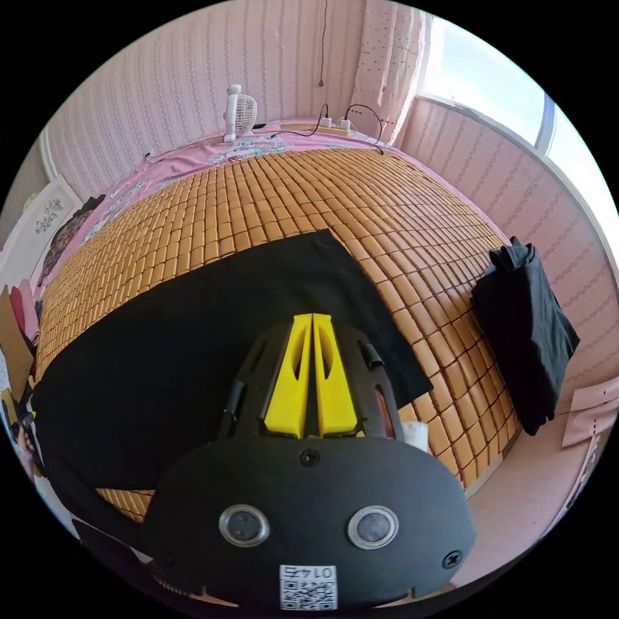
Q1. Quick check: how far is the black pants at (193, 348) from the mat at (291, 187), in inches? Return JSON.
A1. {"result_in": 13.1}

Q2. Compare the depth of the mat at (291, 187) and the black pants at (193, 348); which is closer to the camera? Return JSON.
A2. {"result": "black pants"}

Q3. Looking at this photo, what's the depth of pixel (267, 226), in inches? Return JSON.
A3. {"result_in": 9.7}

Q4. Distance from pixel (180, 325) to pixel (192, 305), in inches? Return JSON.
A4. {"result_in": 1.1}

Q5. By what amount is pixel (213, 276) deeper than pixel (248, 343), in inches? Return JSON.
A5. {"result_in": 1.4}

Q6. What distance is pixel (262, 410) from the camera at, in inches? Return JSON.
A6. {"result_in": 2.4}

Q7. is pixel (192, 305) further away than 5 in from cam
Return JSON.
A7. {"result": true}

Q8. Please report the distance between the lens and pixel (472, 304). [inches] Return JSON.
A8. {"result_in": 7.6}

